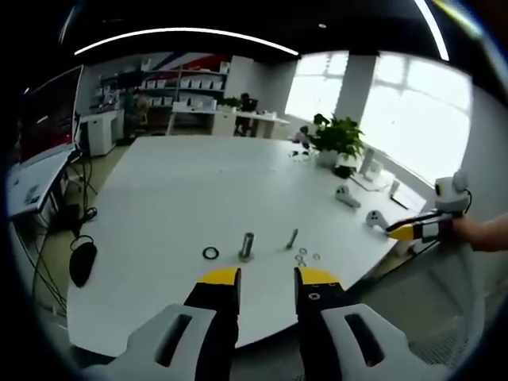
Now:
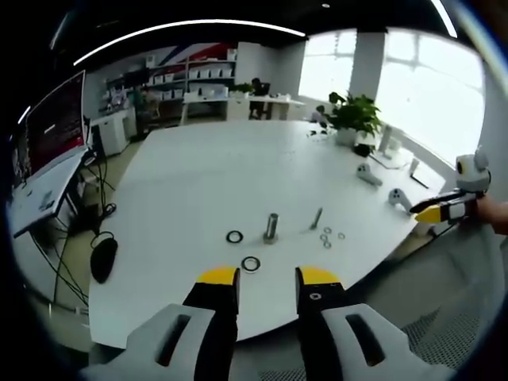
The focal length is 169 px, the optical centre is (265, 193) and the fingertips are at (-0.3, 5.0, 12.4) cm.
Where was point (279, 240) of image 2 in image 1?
[254, 258]
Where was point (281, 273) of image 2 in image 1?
[258, 289]
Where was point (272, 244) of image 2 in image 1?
[247, 262]
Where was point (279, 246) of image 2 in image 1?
[254, 264]
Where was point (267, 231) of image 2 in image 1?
[242, 249]
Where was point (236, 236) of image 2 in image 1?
[212, 252]
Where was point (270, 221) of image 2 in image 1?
[246, 240]
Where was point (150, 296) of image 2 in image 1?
[129, 305]
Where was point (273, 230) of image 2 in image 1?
[248, 249]
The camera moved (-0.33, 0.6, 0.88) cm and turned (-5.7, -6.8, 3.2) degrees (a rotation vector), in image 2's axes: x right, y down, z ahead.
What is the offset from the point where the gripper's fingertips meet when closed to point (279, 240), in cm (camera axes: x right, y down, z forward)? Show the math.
Match in image 1: (254, 258)
Lens distortion: small
With the camera's turn undone = (254, 258) rotated by (5.7, 6.8, -3.2) degrees = (277, 239)
Parallax in x = 277 − 279 = -2 px, too small to triangulate
Depth by eye ≈ 34.9 cm
Right of the camera = (x − centre x) × depth / focal length = (279 − 265) × 34.9 / 169 = 2.9 cm
Down from the camera = (y − centre y) × depth / focal length = (240 − 193) × 34.9 / 169 = 9.7 cm
Offset = (right, down, depth) − fingertips = (2.9, 9.7, 34.9) − (-0.3, 5.0, 12.4) = (3.2, 4.7, 22.5) cm
Between the fingers? no
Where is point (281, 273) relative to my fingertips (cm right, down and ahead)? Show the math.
Match in image 1: (258, 289)
Lens distortion: too large to triangulate
Depth by eye ≈ 28.6 cm
Right of the camera ≈ 2.9 cm
Down from the camera ≈ 14.7 cm
Offset = (right, down, depth) − fingertips = (2.9, 14.7, 28.6) − (-0.3, 5.0, 12.4) = (3.2, 9.7, 16.2) cm
Between the fingers? no
